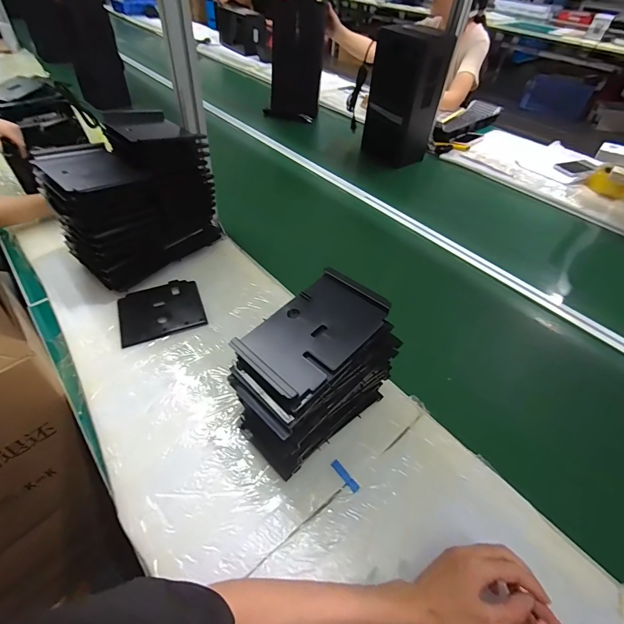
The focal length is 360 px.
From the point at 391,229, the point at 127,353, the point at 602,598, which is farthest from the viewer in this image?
the point at 391,229

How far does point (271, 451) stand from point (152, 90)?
185.7 cm

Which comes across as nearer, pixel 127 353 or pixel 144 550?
pixel 144 550

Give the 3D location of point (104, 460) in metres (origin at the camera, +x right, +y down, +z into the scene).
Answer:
(-0.305, 0.217, 0.512)

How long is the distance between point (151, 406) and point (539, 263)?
3.117 feet

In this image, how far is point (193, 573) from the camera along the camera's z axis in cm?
42.7

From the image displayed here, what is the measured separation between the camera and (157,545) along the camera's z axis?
445 mm

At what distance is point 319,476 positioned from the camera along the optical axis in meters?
0.51

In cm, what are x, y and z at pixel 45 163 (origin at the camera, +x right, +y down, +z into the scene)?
(-46.7, -26.0, 60.0)

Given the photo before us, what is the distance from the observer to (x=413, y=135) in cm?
113.4

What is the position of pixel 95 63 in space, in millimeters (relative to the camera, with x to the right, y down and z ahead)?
(-857, -981, 1361)

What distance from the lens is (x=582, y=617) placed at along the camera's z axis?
426 mm

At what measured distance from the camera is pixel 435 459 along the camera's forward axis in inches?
20.69

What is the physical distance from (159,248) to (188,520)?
1.641ft

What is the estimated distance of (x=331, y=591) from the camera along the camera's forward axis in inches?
15.41

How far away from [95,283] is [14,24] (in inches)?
81.12

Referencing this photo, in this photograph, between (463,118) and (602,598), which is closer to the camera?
(602,598)

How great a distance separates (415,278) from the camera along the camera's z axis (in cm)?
94.4

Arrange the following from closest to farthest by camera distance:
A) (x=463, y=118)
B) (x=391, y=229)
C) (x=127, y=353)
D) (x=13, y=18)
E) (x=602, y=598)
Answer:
(x=602, y=598) → (x=127, y=353) → (x=391, y=229) → (x=463, y=118) → (x=13, y=18)

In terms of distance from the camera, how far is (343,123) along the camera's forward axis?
4.680 feet

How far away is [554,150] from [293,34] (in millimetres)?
1042

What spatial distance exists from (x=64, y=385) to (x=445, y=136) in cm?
137.6

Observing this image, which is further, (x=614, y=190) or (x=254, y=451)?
(x=614, y=190)
